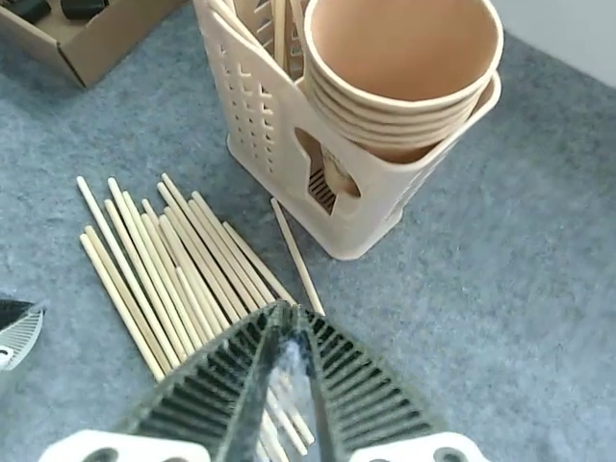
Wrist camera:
Quick one: depth of the basket at <375, 217>? (in millimetres) A rough figure will do. Just the number. -> 239
Which sits in front relative to the camera, pixel <372, 387> or pixel <538, 68>? -> pixel <372, 387>
which is nearer, pixel <141, 82> or pixel <68, 284> -> pixel <68, 284>
